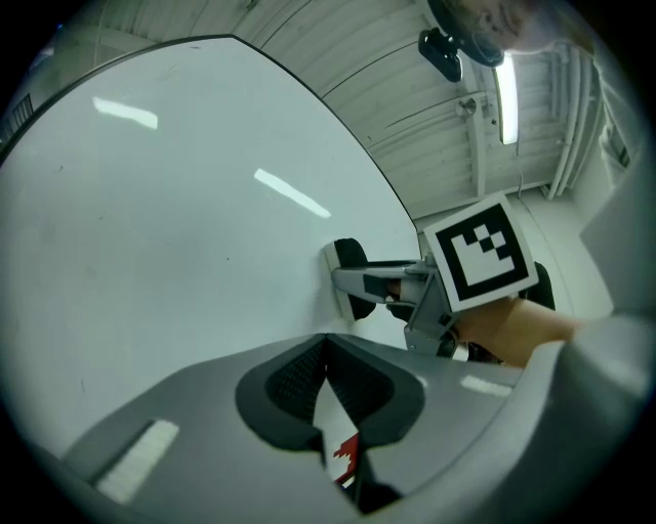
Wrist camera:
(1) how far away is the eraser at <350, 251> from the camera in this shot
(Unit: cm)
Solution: 20.9 cm
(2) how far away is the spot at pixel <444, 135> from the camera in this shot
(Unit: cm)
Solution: 103.1 cm
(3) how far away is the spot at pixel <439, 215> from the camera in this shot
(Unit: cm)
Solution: 183.3 cm
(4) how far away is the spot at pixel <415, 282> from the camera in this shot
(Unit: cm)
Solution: 12.3 cm
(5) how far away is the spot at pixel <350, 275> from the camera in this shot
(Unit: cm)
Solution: 17.5 cm
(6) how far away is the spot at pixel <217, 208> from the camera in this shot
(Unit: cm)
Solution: 11.3 cm
